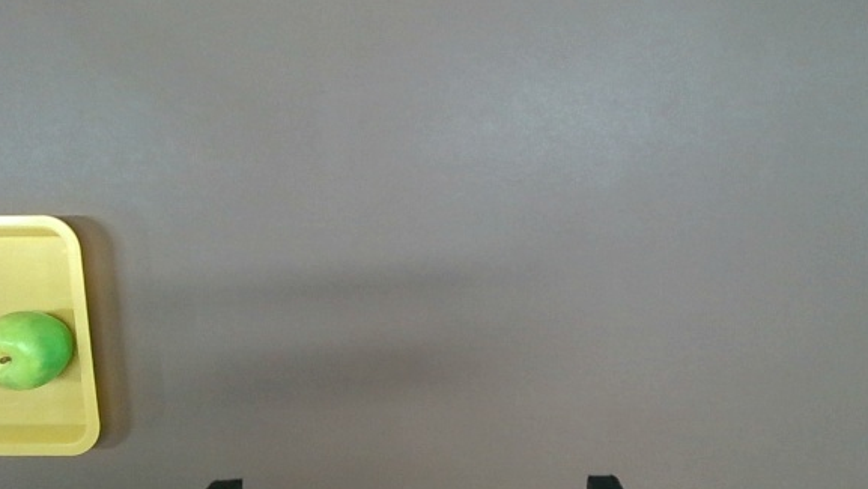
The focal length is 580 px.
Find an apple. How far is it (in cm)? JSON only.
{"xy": [24, 348], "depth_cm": 57.5}
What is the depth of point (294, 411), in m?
0.65
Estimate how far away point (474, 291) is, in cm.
61.9
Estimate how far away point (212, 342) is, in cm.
63.9
